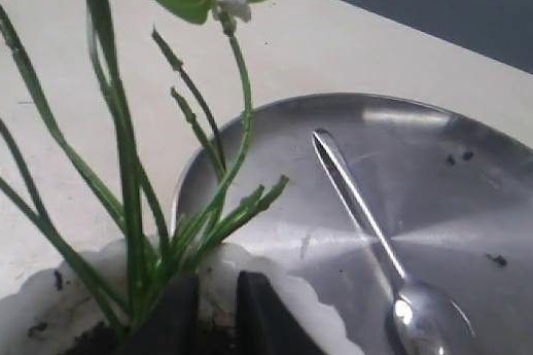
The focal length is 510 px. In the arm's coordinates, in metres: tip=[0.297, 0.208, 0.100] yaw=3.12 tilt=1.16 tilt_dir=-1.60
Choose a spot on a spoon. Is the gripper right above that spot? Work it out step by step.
Spoon: at (430, 324)
Going straight down, the gripper lands: below the picture
Error right in the picture ≈ 0.108 m
Error up in the picture ≈ 0.065 m
Picture right, in the arm's axes = (cos(yaw), sin(yaw)) = (cos(3.12), sin(3.12)) = (-1.000, 0.022)
Picture up, in the arm's axes = (-sin(yaw), cos(yaw)) = (-0.022, -1.000)
Move = error right × picture right + error up × picture up = 0.108 × (-1.000, 0.022) + 0.065 × (-0.022, -1.000) = (-0.109, -0.063) m
Goal = tip + move = (0.297, 0.208) + (-0.109, -0.063) = (0.188, 0.145) m
Distance to move = √((-0.109)² + (-0.063)²) = 0.126 m
Lined up (within 0.02 m)? 0.126 ≥ 0.02, so no
